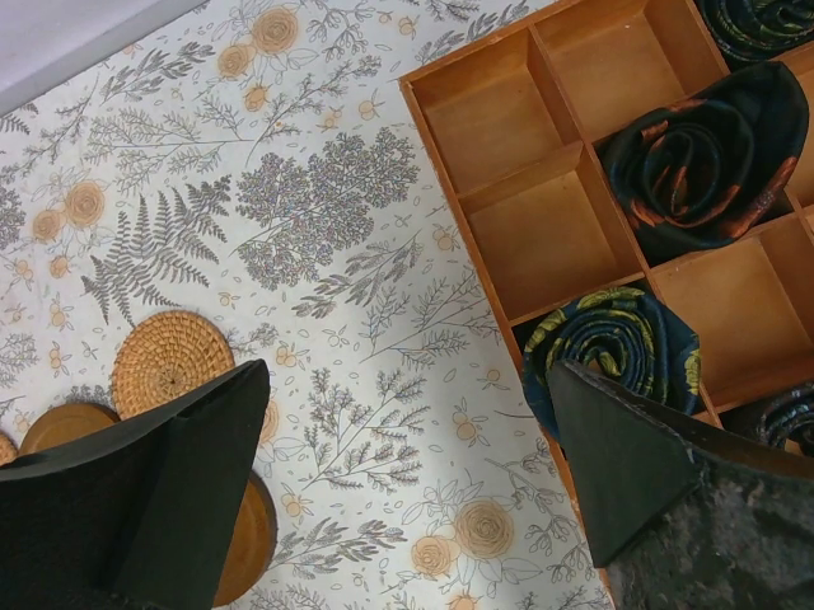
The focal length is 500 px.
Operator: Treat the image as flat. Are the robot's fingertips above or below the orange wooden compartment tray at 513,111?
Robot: The robot's fingertips appear below the orange wooden compartment tray at 513,111 in the image.
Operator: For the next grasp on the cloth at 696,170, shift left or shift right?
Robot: Should be right.
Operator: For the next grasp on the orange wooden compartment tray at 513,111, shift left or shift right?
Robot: Should be right.
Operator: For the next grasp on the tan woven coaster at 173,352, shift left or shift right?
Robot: Should be left.
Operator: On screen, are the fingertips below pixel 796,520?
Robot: No.
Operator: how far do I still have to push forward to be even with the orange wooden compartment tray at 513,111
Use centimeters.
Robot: 24.6 centimeters forward.
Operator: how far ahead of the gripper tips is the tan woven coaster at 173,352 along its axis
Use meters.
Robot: About 0.138 meters, forward only.
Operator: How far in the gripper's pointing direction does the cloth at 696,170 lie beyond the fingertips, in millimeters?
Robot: The cloth at 696,170 is 158 millimeters ahead.
